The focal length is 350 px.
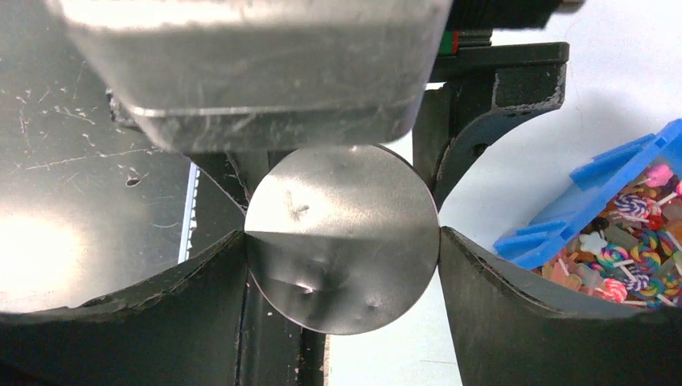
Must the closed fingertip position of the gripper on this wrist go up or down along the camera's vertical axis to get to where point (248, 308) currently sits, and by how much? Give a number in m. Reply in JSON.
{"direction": "down", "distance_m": 0.099}

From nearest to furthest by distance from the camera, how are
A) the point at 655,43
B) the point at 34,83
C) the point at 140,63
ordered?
the point at 140,63, the point at 34,83, the point at 655,43

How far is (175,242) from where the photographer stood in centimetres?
35.7

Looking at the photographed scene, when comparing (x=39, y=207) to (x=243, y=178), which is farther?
(x=39, y=207)

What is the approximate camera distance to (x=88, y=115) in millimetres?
379

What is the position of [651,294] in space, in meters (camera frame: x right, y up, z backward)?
(0.293, -0.096, -0.326)

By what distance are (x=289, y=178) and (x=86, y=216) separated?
0.327m

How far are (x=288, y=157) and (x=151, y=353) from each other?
8.6cm

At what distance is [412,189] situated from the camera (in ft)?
0.461

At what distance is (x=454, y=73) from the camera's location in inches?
3.99

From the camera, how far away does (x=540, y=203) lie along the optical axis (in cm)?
40.8

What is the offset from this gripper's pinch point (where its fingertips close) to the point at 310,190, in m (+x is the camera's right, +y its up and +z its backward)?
(-0.013, 0.019, 0.009)

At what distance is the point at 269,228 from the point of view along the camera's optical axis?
0.141 m

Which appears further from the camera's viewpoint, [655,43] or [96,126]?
[655,43]

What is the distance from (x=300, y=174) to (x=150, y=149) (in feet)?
1.012

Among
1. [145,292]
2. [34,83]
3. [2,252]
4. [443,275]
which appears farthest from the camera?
[34,83]

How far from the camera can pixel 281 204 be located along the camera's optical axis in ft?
0.462

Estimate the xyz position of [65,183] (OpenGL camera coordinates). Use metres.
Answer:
(-0.293, 0.010, -0.361)

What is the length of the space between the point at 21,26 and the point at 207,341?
1.651 ft

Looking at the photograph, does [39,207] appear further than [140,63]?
Yes

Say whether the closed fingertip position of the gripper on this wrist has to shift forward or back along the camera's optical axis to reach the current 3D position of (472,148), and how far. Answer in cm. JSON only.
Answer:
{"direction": "back", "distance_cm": 1.8}

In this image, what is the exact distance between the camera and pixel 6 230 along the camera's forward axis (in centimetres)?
34.6

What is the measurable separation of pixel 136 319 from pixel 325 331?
86 millimetres

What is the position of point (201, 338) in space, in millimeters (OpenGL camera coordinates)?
(-41, -42, -99)

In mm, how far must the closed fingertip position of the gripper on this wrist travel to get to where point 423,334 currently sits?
265

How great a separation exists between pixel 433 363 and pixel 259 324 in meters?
0.185

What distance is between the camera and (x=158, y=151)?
1.238 feet
